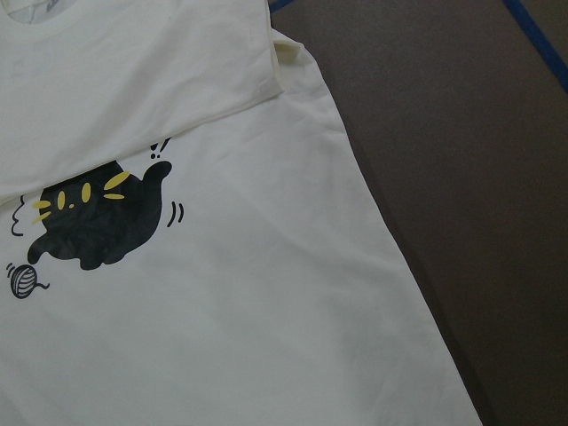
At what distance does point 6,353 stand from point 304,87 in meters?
0.347

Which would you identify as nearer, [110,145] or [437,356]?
[437,356]

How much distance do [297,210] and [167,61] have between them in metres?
0.206

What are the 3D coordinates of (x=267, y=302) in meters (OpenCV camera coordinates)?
(-0.013, 0.066, 0.298)

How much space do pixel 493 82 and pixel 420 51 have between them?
6.0 centimetres

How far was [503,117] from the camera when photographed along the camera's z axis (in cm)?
28.2

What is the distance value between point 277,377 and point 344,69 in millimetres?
241

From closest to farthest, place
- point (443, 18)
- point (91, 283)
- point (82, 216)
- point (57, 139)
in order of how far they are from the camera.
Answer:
point (443, 18) → point (91, 283) → point (82, 216) → point (57, 139)

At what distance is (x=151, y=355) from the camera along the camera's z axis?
31.4 centimetres

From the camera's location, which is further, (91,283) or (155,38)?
(155,38)

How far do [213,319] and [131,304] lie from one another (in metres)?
0.075

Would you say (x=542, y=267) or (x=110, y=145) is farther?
(x=110, y=145)

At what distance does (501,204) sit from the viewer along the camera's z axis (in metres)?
0.268

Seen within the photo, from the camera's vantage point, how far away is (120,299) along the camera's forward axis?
13.28 inches

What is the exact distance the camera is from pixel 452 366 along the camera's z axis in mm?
249

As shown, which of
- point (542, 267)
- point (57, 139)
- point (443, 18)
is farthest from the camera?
point (57, 139)

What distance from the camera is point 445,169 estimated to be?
0.285 meters

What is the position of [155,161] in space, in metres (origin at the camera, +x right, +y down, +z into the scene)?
(-0.116, -0.045, 0.368)

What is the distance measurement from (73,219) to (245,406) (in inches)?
9.14

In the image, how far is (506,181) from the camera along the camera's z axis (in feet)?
0.889

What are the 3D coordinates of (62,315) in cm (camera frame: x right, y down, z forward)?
(-19.1, 8.9, 35.2)

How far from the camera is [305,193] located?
31.3 cm

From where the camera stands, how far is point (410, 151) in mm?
297
